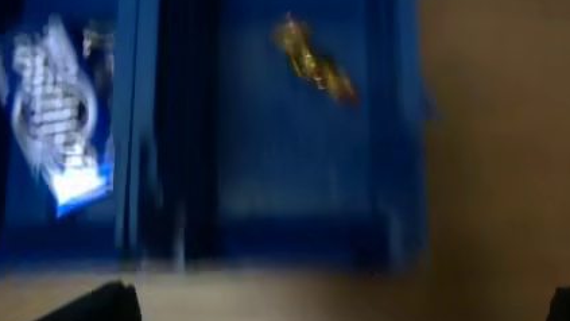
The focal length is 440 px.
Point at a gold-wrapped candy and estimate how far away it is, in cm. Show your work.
Position in the image: (315, 68)
Endpoints: (280, 24), (343, 101)
Span in the image = √((343 − 280)² + (101 − 24)²) = 99 px
Actual span ≈ 5.4 cm
Distance = focal length × actual span / span in the image = 440 × 5.4 / 99 = 24.0 cm
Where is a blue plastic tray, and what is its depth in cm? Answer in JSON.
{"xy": [279, 169], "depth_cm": 22.6}
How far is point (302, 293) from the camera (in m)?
0.221
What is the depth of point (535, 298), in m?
0.231
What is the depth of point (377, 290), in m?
0.225
